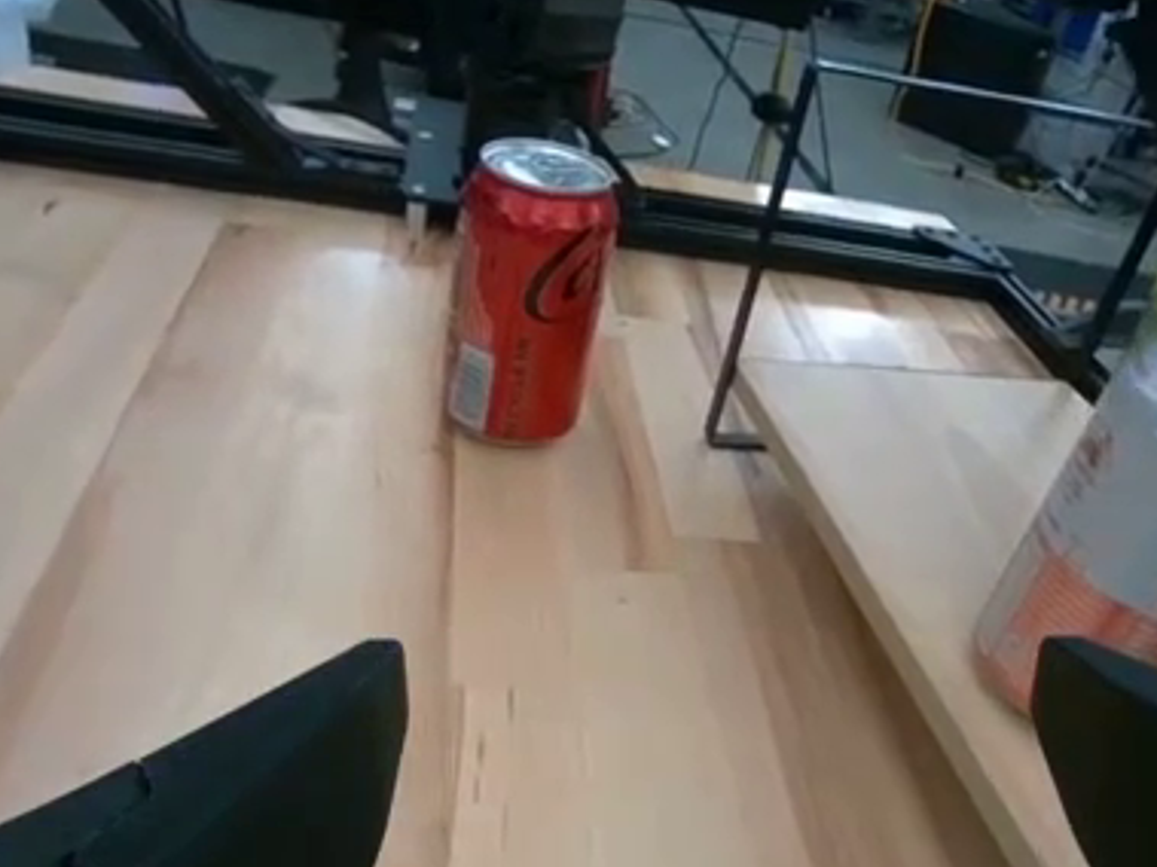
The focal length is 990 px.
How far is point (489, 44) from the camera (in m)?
0.581
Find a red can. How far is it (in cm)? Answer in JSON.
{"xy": [541, 209], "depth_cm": 38.5}
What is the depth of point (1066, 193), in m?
4.113
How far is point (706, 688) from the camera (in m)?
0.360
